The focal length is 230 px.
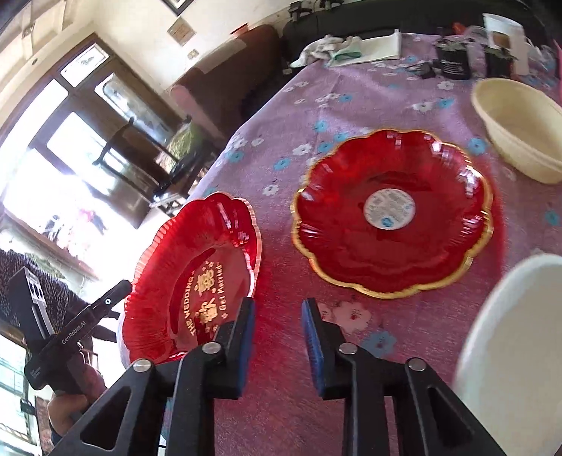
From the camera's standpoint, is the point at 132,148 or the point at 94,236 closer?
the point at 132,148

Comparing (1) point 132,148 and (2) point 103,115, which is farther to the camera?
(2) point 103,115

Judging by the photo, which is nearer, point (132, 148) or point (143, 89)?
point (132, 148)

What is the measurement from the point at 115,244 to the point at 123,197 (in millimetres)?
639

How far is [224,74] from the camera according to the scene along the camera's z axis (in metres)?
1.151

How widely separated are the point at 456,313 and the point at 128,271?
276.1 cm

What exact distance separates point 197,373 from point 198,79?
4.580ft

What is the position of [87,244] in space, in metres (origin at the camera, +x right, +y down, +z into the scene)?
(-2.482, 0.161, 2.196)

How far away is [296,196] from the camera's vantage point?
0.206 meters

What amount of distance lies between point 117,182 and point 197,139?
6.040ft

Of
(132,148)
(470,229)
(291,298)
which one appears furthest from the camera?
(132,148)

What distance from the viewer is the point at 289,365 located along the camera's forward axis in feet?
0.489

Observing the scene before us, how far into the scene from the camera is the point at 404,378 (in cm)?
5.8

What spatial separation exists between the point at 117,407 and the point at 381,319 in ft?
0.513

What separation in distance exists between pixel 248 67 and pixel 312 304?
160.4cm

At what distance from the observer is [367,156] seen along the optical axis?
0.213 m

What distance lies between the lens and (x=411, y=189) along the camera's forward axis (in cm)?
18.1

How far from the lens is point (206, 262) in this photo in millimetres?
260

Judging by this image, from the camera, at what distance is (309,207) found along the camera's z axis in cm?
20.2

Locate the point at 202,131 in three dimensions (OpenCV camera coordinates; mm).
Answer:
(-496, -626, 1336)

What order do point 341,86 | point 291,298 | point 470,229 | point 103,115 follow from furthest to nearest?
point 103,115 > point 341,86 > point 291,298 > point 470,229

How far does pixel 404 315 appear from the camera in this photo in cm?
13.3

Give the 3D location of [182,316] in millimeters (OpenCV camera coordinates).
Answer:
(-113, 99, 232)
